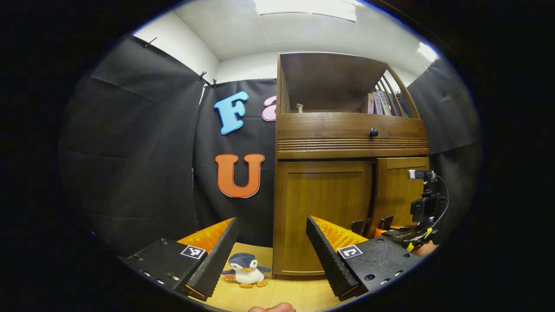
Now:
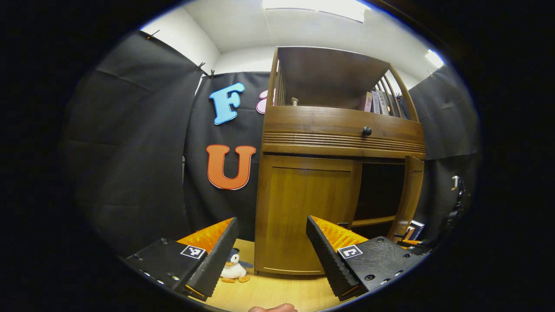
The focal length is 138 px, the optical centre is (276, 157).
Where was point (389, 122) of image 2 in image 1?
[393, 122]
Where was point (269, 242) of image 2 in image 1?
[287, 246]
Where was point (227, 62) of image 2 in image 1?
[228, 70]
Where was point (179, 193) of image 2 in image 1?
[190, 203]
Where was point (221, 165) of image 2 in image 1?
[231, 174]
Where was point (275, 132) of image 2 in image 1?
[288, 139]
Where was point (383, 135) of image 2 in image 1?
[389, 135]
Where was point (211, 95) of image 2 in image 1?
[216, 105]
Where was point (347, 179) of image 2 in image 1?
[359, 180]
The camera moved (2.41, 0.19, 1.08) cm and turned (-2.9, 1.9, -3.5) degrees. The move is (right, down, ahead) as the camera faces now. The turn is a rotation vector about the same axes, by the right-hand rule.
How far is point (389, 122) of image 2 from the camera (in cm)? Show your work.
Same point in image 1: (393, 122)
Lens distortion: too large to triangulate
Depth: about 29.8 cm
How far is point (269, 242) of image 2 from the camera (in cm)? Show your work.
Same point in image 1: (287, 246)
Lens distortion: too large to triangulate
Depth: about 34.0 cm
